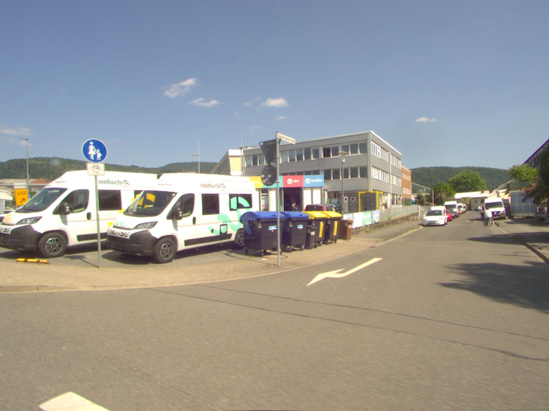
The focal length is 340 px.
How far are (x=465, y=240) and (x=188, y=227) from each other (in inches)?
559

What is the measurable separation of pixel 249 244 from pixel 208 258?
1473mm

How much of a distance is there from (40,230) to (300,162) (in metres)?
45.7

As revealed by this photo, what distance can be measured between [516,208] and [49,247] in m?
48.4

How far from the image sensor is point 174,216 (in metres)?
9.75

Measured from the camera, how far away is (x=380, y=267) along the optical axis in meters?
9.29

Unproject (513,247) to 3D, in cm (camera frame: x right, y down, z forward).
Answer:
(975, 164, 1409)

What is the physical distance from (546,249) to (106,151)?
14642 millimetres

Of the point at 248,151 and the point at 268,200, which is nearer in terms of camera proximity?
the point at 268,200

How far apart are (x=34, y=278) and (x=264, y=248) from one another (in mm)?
6295

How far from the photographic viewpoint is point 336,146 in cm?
5050

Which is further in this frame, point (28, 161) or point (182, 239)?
point (28, 161)

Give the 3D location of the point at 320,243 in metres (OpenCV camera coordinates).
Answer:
(1.98, 1.56, 14.65)

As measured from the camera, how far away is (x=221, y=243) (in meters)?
11.7

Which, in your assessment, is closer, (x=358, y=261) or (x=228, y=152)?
(x=358, y=261)

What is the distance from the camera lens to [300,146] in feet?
175

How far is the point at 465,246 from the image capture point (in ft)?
47.2

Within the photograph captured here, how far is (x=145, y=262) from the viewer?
965cm

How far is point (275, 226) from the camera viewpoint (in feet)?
37.3

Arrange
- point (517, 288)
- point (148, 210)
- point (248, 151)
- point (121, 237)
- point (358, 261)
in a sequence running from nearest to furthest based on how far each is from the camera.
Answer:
point (517, 288) < point (121, 237) < point (148, 210) < point (358, 261) < point (248, 151)

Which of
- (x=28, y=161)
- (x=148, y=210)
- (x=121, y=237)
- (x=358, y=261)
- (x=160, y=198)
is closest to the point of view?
(x=121, y=237)

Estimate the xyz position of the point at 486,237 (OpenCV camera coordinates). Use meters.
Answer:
(11.39, 1.68, 18.50)

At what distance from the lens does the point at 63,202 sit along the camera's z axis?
982cm
